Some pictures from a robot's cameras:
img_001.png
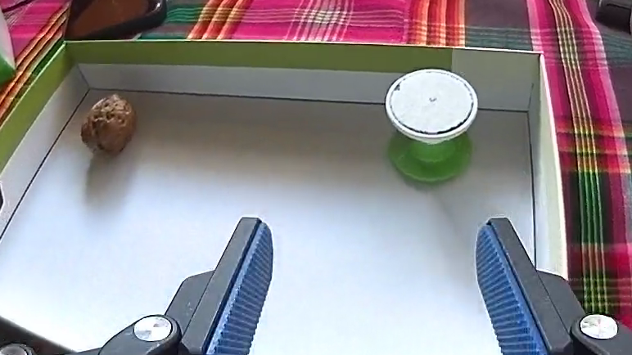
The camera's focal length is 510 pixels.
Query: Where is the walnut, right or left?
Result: Left
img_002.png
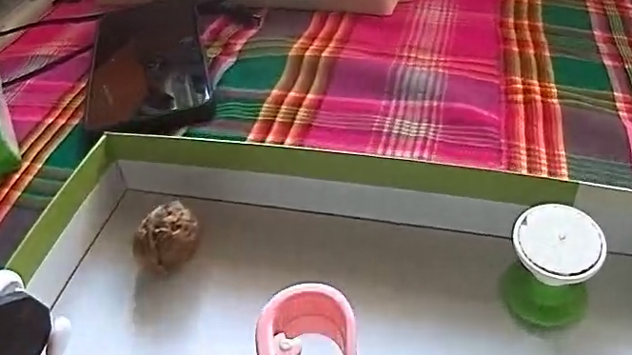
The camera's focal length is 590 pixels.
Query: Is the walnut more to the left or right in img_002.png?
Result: Left
